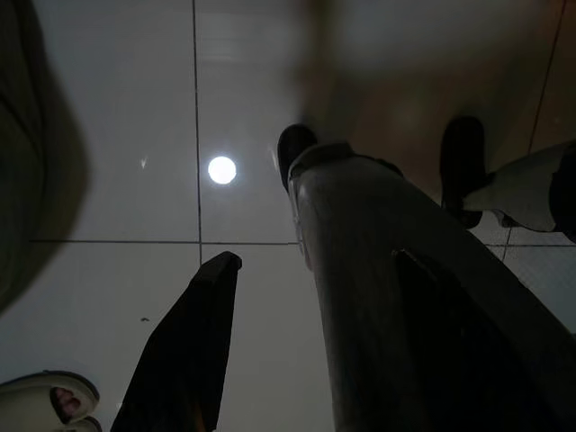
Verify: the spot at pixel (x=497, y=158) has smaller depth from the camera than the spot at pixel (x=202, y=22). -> Nope
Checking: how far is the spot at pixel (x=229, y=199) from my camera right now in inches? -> Approximately 23.8 inches
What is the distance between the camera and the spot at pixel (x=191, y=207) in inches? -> Approximately 23.7 inches
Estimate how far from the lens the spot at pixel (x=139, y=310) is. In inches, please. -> Approximately 25.1 inches
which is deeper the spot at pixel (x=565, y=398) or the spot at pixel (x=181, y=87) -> The spot at pixel (x=181, y=87)
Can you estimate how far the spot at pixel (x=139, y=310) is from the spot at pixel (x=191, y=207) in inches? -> Approximately 8.5 inches
